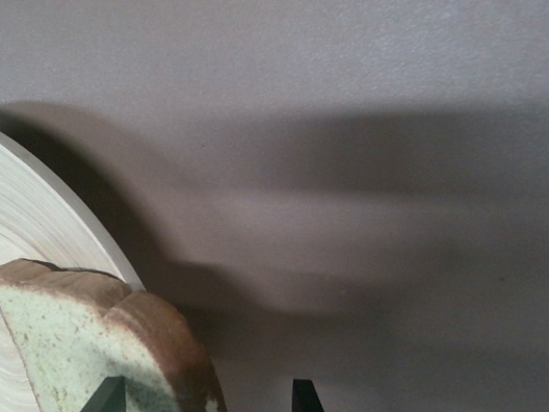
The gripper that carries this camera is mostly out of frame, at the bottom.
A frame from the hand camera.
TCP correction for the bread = Left: 5.2 cm / up: 2.8 cm.
